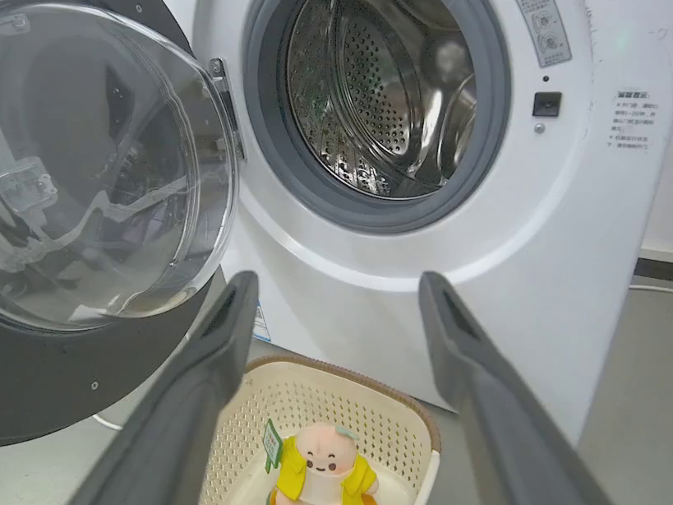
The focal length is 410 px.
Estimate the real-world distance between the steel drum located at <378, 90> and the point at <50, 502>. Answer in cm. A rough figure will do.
93 cm
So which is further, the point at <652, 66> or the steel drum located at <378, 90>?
the steel drum located at <378, 90>
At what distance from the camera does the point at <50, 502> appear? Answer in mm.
592 mm
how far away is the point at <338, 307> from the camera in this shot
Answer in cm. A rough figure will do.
63 cm
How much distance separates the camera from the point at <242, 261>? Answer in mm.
704 mm
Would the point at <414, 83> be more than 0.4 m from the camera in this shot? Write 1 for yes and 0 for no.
1
